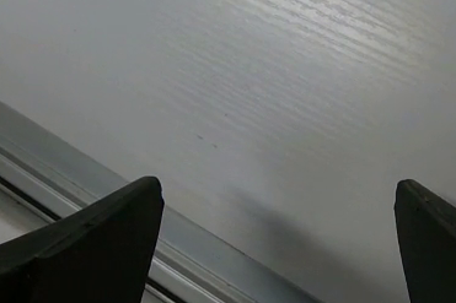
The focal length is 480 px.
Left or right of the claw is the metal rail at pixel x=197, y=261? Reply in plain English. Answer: Left, no doubt.
